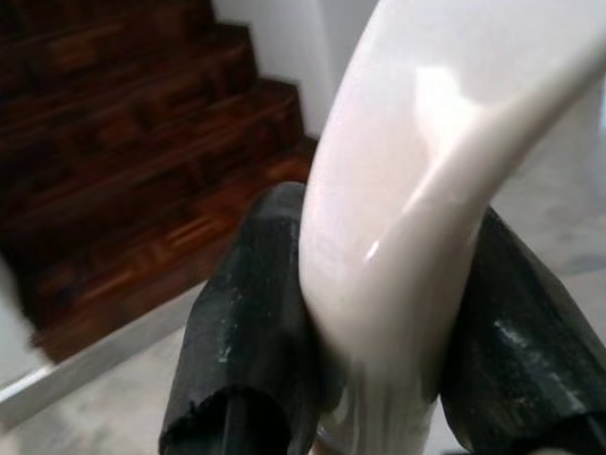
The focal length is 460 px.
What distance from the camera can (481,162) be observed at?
0.071 metres

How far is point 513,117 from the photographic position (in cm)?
6.8

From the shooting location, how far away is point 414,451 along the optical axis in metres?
0.075

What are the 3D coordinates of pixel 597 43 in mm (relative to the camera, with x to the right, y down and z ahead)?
(41, -25, 62)

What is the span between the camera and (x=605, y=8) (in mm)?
59

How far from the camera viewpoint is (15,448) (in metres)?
0.988

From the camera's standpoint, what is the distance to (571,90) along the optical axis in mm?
66

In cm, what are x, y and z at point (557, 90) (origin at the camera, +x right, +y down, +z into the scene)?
(3.7, -2.0, 6.6)

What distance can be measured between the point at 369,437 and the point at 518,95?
5.5cm

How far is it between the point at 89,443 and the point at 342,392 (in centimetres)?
108.3

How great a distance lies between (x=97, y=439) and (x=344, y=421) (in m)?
1.073

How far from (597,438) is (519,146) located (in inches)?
1.73

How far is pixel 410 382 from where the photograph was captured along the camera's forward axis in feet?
0.208

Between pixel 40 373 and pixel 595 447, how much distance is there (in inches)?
45.67

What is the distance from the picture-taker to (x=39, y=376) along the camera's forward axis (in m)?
1.010

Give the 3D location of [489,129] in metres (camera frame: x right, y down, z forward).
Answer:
(0.028, -0.015, 0.069)

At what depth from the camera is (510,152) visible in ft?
0.233
